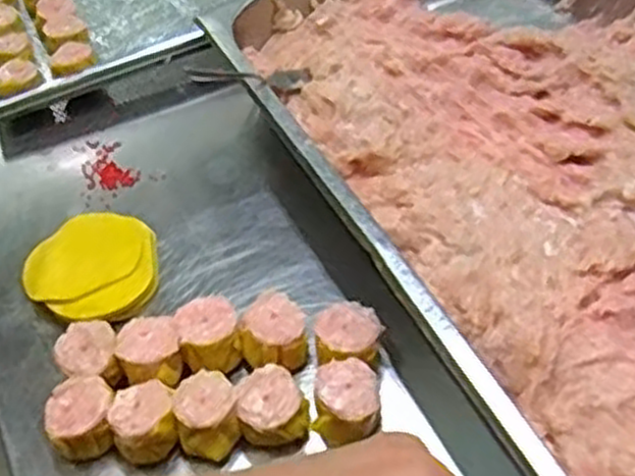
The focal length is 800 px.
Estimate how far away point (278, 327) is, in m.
0.458
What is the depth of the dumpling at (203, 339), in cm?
47.5
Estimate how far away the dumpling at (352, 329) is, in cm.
46.5
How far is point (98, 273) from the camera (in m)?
0.527
